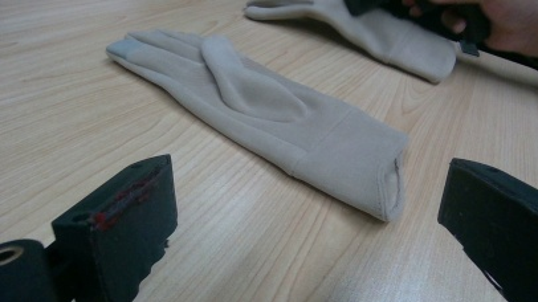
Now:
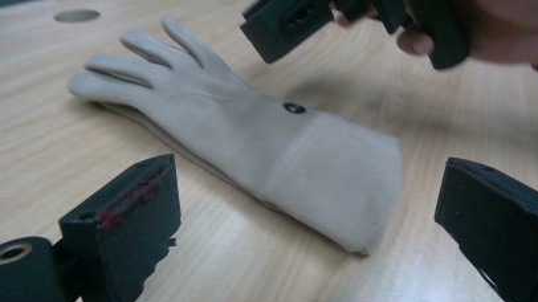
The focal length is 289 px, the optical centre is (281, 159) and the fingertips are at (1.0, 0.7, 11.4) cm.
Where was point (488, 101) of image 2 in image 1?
[500, 106]
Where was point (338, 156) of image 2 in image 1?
[356, 145]
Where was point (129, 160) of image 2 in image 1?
[149, 123]
